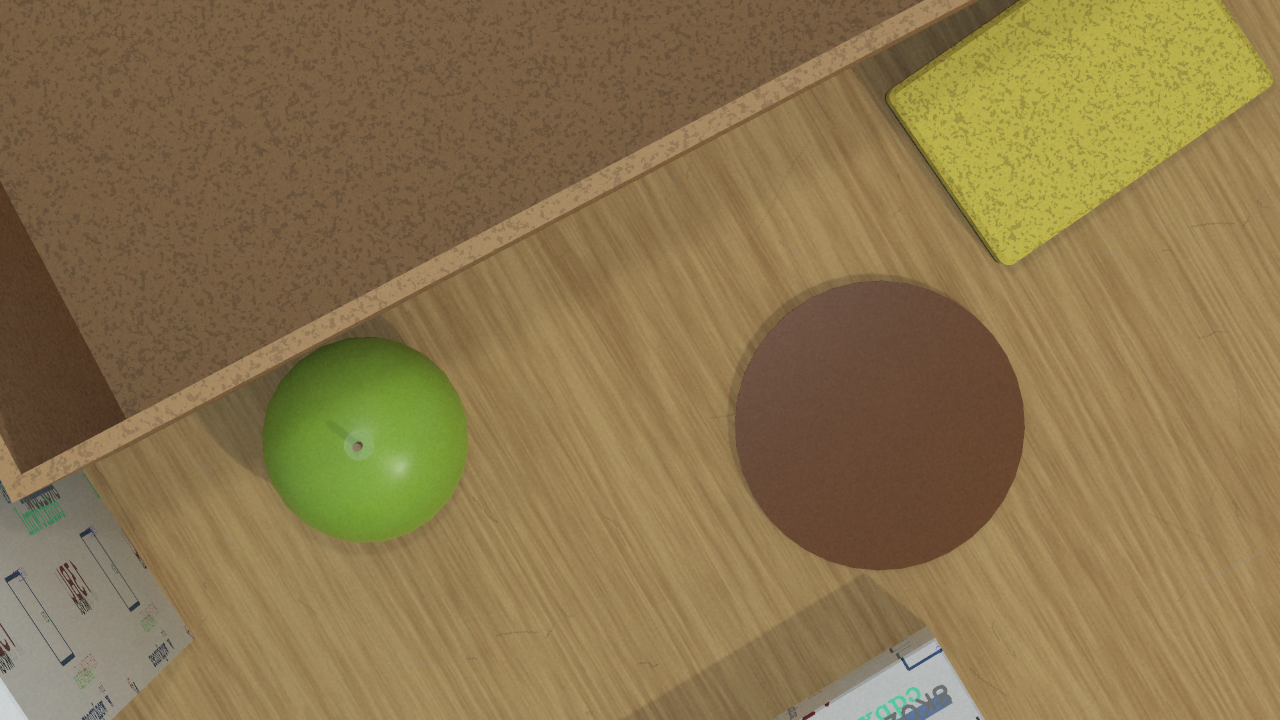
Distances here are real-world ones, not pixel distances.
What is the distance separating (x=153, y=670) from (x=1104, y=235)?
0.329 meters

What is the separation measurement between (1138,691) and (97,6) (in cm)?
39.2

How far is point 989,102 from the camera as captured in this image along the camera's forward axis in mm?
1215

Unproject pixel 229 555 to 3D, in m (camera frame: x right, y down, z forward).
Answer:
(-0.130, 0.062, 1.248)

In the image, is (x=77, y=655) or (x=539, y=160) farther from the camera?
(x=539, y=160)

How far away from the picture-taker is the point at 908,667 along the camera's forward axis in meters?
1.213

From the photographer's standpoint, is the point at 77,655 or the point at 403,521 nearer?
the point at 77,655

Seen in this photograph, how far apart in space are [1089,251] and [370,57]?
0.234 m

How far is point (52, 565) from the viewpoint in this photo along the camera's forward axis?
1.107 meters

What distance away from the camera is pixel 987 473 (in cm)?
124.2

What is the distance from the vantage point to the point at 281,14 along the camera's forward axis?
4.061 ft

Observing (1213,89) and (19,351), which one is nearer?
(19,351)

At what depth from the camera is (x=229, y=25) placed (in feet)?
4.062

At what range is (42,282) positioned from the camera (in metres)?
1.219

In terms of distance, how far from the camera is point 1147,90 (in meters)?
1.215

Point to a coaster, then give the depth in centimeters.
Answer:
[879, 425], 124.2 centimeters

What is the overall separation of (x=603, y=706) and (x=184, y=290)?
186 millimetres

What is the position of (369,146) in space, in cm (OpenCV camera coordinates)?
(-8.5, -6.7, 123.9)
